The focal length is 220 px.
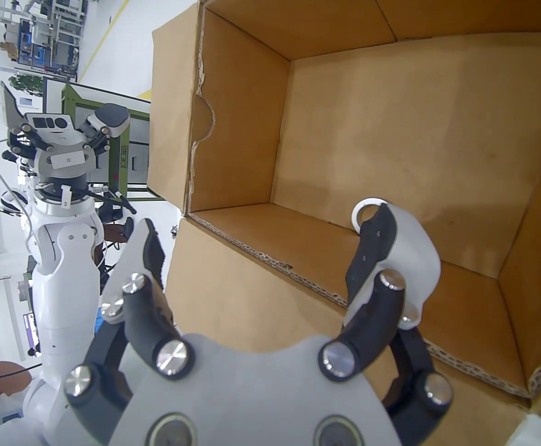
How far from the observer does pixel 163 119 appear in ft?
0.87

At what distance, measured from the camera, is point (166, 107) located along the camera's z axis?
0.846 ft

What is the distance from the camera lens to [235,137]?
272mm

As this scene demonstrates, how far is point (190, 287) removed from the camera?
245mm

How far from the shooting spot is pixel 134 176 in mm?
1647

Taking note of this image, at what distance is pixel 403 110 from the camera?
8.87 inches

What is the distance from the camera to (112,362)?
6.9 centimetres

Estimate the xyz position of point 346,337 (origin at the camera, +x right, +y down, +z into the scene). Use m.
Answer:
(0.022, 0.034, 0.067)

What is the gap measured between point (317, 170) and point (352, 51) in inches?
6.02

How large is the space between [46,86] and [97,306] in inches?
67.95

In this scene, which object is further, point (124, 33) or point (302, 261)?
point (124, 33)

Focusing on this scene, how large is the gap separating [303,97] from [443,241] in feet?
0.83

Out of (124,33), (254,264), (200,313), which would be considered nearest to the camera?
(254,264)

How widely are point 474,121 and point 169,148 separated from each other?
0.33 m

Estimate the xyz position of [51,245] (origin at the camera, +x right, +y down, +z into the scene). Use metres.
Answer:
(-0.334, 0.036, 0.306)

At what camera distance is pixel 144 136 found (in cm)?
160.7

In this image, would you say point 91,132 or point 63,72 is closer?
point 91,132
